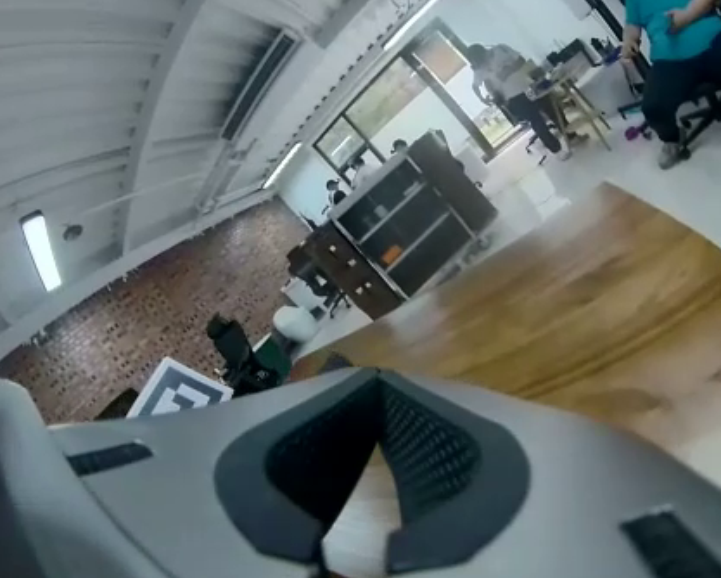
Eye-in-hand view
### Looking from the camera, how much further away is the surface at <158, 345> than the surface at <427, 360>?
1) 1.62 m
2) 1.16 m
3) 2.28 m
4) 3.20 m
3

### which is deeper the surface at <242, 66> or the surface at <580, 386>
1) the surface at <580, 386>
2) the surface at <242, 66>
2

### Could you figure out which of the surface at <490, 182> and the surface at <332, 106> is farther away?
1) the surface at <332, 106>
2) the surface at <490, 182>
1

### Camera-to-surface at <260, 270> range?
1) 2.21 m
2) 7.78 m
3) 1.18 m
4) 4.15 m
4

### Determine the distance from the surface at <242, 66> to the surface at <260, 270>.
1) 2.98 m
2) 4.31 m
1

